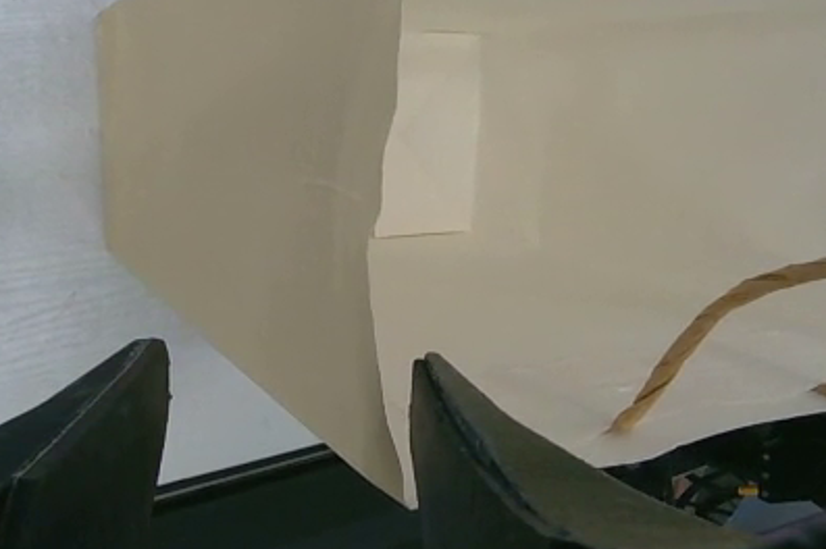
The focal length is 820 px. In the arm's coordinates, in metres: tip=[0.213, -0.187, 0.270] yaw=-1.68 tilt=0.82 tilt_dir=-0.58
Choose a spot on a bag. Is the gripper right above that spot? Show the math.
Bag: pixel (481, 115)
Where the gripper would land: (66, 216)
Gap right in the picture ≈ 0.213 m
Gap up in the picture ≈ 0.049 m
Picture right, in the arm's axes = (cos(yaw), sin(yaw)) = (cos(-1.68), sin(-1.68)) = (-0.109, -0.994)
Picture up, in the arm's axes = (-sin(yaw), cos(yaw)) = (0.994, -0.109)
Move = gap right × picture right + gap up × picture up = 0.213 × (-0.109, -0.994) + 0.049 × (0.994, -0.109) = (0.025, -0.217) m
Goal = tip + move = (0.213, -0.187) + (0.025, -0.217) = (0.238, -0.404) m
Length of the move = √(0.025² + (-0.217)²) = 0.218 m
Lined up (within 0.02 m)? 0.218 ≥ 0.02, so no
